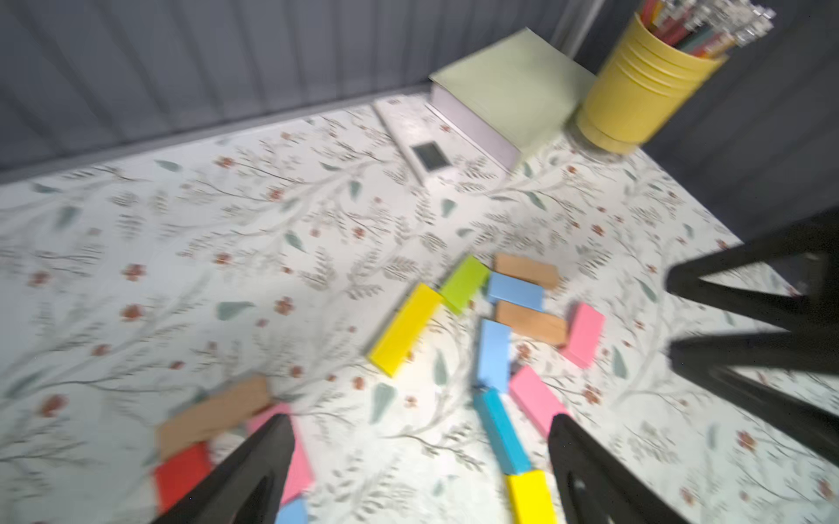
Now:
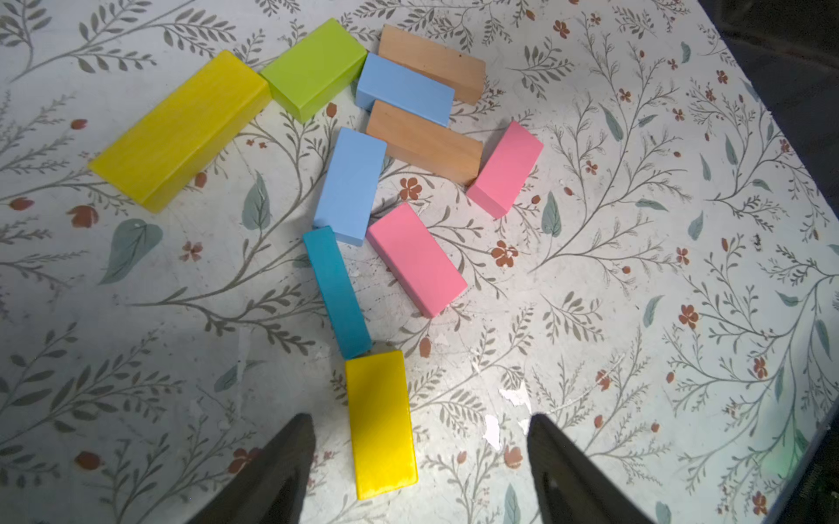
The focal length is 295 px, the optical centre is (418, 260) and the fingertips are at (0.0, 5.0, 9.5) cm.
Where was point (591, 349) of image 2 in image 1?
[672, 470]
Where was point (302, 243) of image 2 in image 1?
[467, 394]
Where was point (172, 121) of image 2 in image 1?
[403, 326]
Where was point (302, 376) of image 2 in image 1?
[479, 487]
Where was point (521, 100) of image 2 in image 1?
[581, 282]
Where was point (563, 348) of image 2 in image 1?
[650, 469]
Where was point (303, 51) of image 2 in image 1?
[459, 277]
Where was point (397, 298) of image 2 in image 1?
[527, 429]
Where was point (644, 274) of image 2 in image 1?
[698, 405]
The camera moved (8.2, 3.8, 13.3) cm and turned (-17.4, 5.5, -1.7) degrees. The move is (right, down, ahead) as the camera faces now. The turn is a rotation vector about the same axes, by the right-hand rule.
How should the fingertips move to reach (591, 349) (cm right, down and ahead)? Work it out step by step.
In image 1: (672, 470)
Lens distortion: small
With the camera's turn undone = (672, 470) rotated by (17.4, -5.5, 1.7) degrees = (592, 353)
Shift in y = 353 − 349 = 4 px, too small to triangulate
Depth by eye ≈ 20.4 cm
Right of the camera ≈ 12.0 cm
Down from the camera ≈ 5.8 cm
From the fingertips = (right, down, depth) − fingertips = (12.0, 5.8, 20.4) − (0.0, 5.0, 9.5) = (12.0, 0.8, 10.9) cm
Between the fingers? no
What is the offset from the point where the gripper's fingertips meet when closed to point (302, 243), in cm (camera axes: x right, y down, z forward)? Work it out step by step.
In image 1: (467, 394)
Lens distortion: small
With the camera's turn undone = (467, 394) rotated by (17.4, -5.5, 1.7) degrees = (433, 296)
Shift in x = 433 − 302 = 131 px
Pixels from centre = 433 − 418 = 15 px
Depth = (focal length × move right − pixels from centre × move ahead) / shift = (295 × 8.2 − 15 × 13.3) / 131 = (2419 − 199.5) / 131 = 2219.5 / 131 = 16.9 cm
Right of the camera = (x − centre x) × depth / focal length = (302 − 418) × 16.9 / 295 = -6.6 cm
Down from the camera = (y − centre y) × depth / focal length = (243 − 260) × 16.9 / 295 = -1.0 cm
From the fingertips = (right, down, depth) − fingertips = (-6.6, -1.0, 16.9) − (0.0, 5.0, 9.5) = (-6.6, -6.0, 7.4) cm
Between the fingers? no
